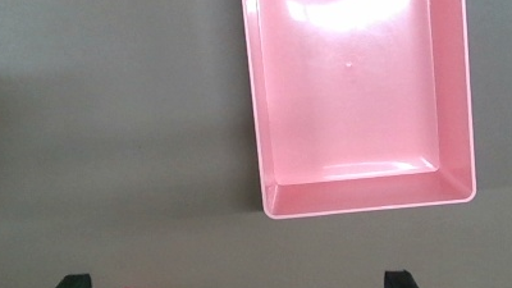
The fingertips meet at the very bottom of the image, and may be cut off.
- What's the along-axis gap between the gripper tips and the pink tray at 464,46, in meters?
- 0.382 meters along the approach axis.
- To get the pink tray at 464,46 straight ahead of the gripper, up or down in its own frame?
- The gripper should go up.
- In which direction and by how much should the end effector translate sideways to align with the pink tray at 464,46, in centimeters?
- Around 22.3 centimeters right.
